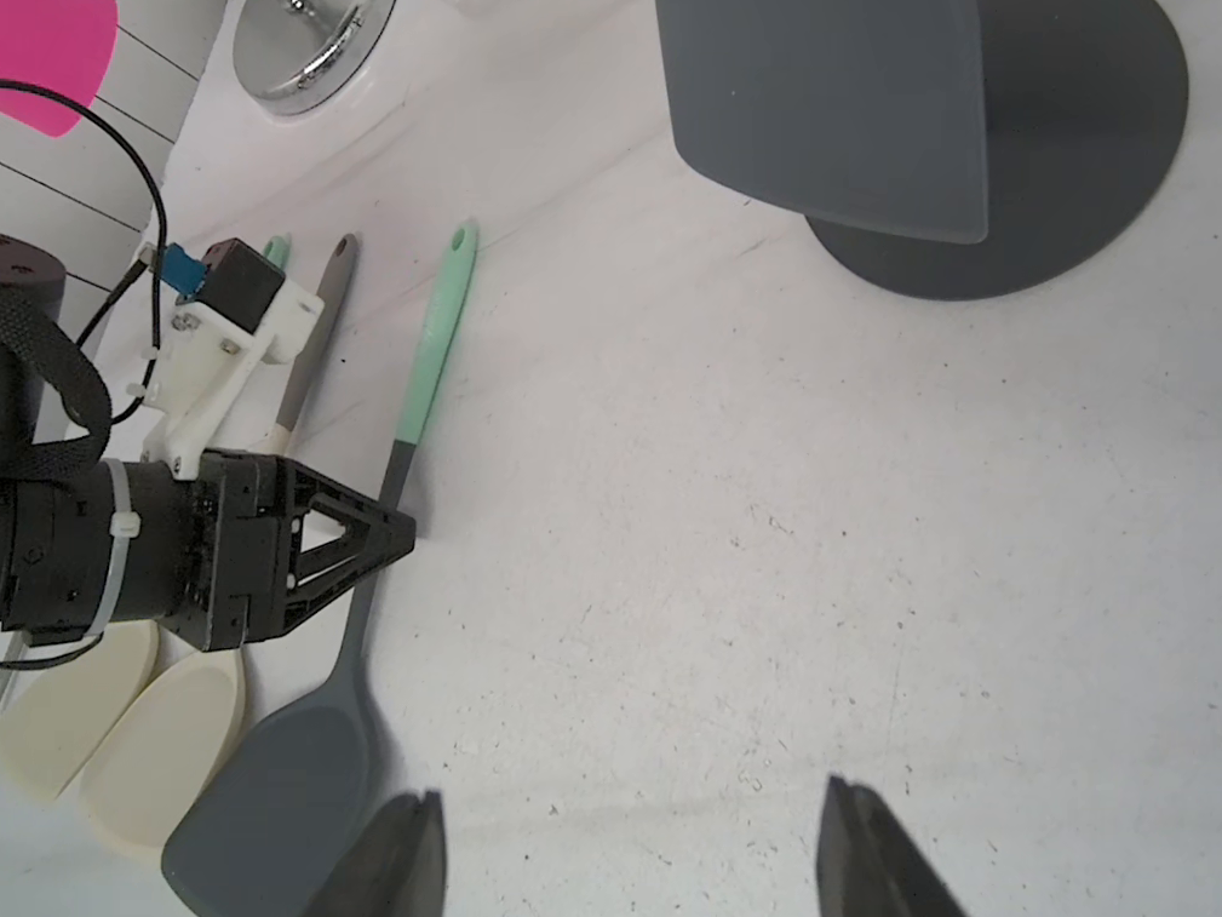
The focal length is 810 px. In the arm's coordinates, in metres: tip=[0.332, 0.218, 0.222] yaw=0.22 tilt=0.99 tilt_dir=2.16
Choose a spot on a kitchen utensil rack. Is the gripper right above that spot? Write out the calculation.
Kitchen utensil rack: pixel (1090, 110)
Going straight down, the gripper lands at: (935, 797)
Offset right in the picture ≈ 0.087 m
Offset up in the picture ≈ 0.210 m
Picture right, in the arm's axes = (cos(yaw), sin(yaw)) = (cos(0.22), sin(0.22)) = (0.976, 0.218)
Picture up, in the arm's axes = (-sin(yaw), cos(yaw)) = (-0.218, 0.976)
Move = offset right * picture right + offset up * picture up = 0.087 * (0.976, 0.218) + 0.210 * (-0.218, 0.976) = (0.039, 0.224) m
New position = tip + move = (0.332, 0.218) + (0.039, 0.224) = (0.371, 0.442) m
Length of the move = sqrt(0.039^2 + 0.224^2) = 0.227 m
Lined up (within 0.02 m)? 0.227 >= 0.02, so no
